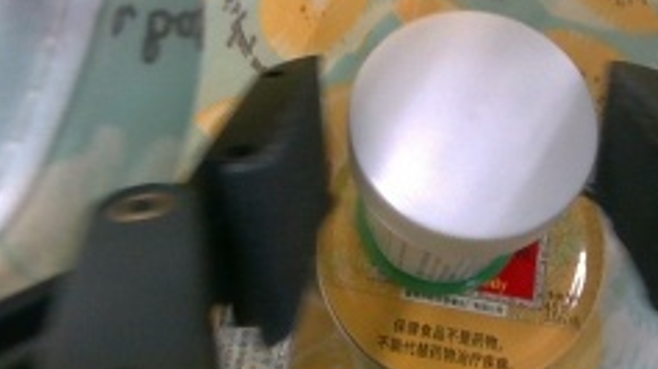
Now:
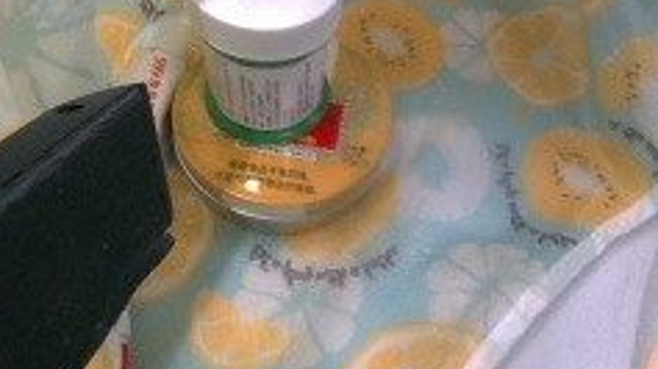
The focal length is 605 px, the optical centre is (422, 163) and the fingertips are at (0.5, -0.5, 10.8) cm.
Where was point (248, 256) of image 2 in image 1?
out of view
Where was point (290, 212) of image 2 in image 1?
out of view
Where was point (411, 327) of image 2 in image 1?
out of view
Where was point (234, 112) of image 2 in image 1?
[404, 265]
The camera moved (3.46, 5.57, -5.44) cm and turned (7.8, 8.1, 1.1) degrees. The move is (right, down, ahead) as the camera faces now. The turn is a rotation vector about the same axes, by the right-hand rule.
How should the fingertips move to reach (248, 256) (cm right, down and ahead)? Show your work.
Same point in image 1: out of view, so can't triangulate
Depth ≈ 19.4 cm
Right of the camera = (x − centre x) × depth / focal length = (248 − 422) × 19.4 / 605 = -5.6 cm
Down from the camera = (y − centre y) × depth / focal length = (256 − 163) × 19.4 / 605 = 3.0 cm
Offset = (right, down, depth) − fingertips = (-5.6, 3.0, 19.4) − (0.5, -0.5, 10.8) = (-6.1, 3.5, 8.6) cm
Between the fingers? no
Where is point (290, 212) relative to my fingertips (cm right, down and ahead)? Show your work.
Same point in image 1: out of view, so can't triangulate
Depth ≈ 18.5 cm
Right of the camera = (x − centre x) × depth / focal length = (290 − 422) × 18.5 / 605 = -4.0 cm
Down from the camera = (y − centre y) × depth / focal length = (212 − 163) × 18.5 / 605 = 1.5 cm
Offset = (right, down, depth) − fingertips = (-4.0, 1.5, 18.5) − (0.5, -0.5, 10.8) = (-4.5, 2.0, 7.7) cm
Between the fingers? no
